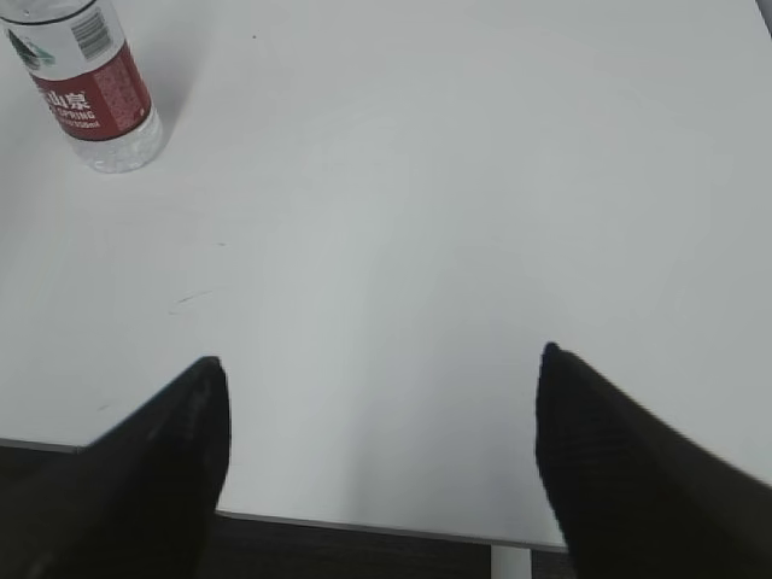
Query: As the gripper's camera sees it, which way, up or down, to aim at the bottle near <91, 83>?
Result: up
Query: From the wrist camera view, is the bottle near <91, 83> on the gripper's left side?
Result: yes
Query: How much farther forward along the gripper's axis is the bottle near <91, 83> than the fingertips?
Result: roughly 0.279 m
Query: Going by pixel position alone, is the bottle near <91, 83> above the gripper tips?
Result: yes
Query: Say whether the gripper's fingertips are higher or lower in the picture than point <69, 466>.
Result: higher
